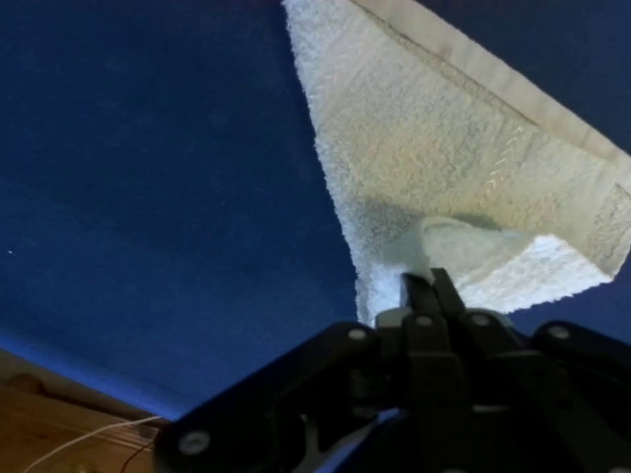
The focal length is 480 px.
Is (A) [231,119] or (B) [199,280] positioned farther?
(B) [199,280]

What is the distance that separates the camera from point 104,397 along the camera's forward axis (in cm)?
131.8

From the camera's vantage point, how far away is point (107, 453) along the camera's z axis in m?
1.213

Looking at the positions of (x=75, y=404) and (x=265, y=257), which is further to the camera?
(x=75, y=404)

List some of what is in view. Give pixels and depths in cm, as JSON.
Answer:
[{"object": "cloth", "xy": [435, 154], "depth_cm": 23.6}]

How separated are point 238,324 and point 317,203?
83 millimetres

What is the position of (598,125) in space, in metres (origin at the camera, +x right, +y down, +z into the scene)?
(0.143, -0.057, 0.238)

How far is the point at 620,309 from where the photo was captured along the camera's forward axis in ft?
0.879

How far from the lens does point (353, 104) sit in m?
0.228

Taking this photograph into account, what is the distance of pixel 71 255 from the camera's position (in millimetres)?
262

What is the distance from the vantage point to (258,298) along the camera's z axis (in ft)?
0.875

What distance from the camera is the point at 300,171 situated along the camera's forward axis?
0.246 m

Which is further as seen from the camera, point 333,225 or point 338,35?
point 333,225

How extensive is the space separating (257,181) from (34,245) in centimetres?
12.3

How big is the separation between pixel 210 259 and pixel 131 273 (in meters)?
0.043

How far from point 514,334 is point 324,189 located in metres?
0.144

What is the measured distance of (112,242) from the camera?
25.9 centimetres

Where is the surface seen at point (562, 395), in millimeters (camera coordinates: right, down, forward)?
(47, 30, 89)
